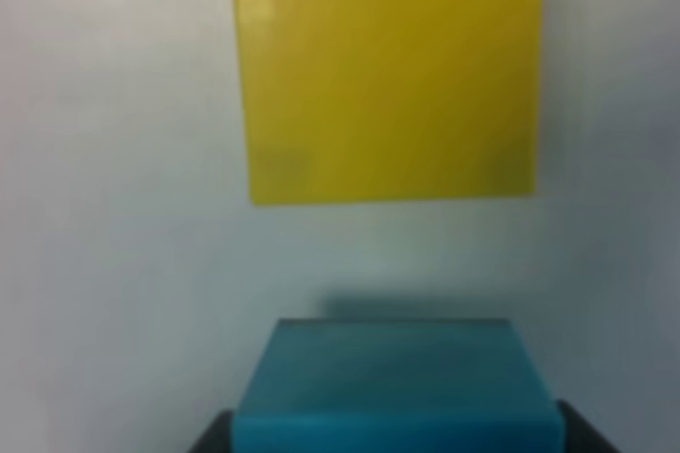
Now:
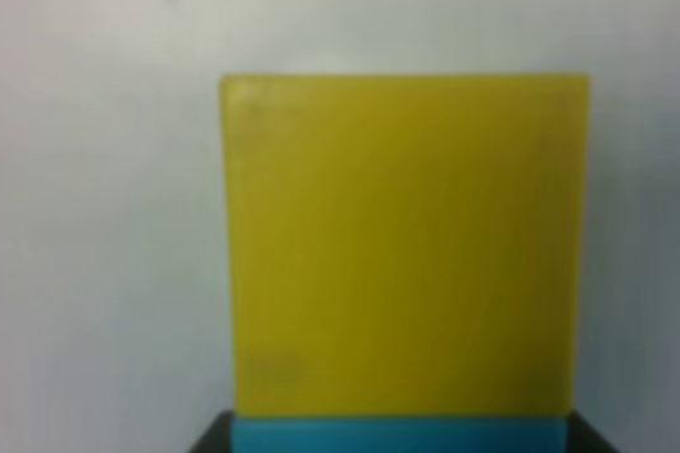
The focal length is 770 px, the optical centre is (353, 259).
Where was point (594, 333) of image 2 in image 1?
[550, 146]
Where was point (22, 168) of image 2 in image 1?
[28, 36]
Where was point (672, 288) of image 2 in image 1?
[618, 97]
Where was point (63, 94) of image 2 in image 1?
out of view
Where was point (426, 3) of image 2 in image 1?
out of view
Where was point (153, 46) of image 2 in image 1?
out of view
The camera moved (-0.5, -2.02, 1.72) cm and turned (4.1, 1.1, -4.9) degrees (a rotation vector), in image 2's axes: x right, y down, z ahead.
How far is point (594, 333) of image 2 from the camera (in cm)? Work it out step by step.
Same point in image 1: (550, 146)
Lens distortion: small
With the camera's turn undone = (550, 146) rotated by (-4.1, -1.1, 4.9) degrees = (539, 218)
Disparity in y = 218 - 333 = -115 px
Pixels from centre = 218 - 259 = -41 px
Depth = (focal length * move down - pixels from centre * move ahead) / disparity = (770 * (-2.02) - (-41) * 1.72) / (-115) = (-1555.4 - (-70.52)) / (-115) = -1484.88 / (-115) = 12.9 cm
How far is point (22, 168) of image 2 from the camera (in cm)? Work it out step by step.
Same point in image 1: (28, 36)
Lens distortion: small
With the camera's turn undone = (28, 36) rotated by (-4.1, -1.1, 4.9) degrees = (35, 66)
Disparity in y = 66 - 168 = -102 px
Pixels from centre = 66 - 259 = -193 px
Depth = (focal length * move down - pixels from centre * move ahead) / disparity = (770 * (-2.02) - (-193) * 1.72) / (-102) = (-1555.4 - (-331.96)) / (-102) = -1223.44 / (-102) = 12.0 cm
